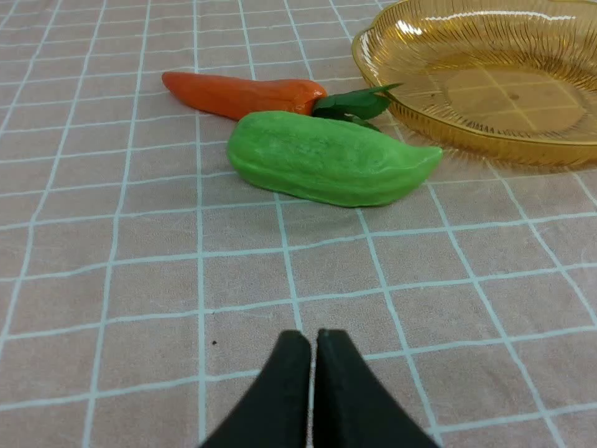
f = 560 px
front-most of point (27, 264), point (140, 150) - Point (27, 264)
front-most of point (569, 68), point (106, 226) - Point (106, 226)
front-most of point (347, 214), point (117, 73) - Point (347, 214)
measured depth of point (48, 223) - 331 mm
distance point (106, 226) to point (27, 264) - 46 mm
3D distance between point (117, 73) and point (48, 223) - 194 mm
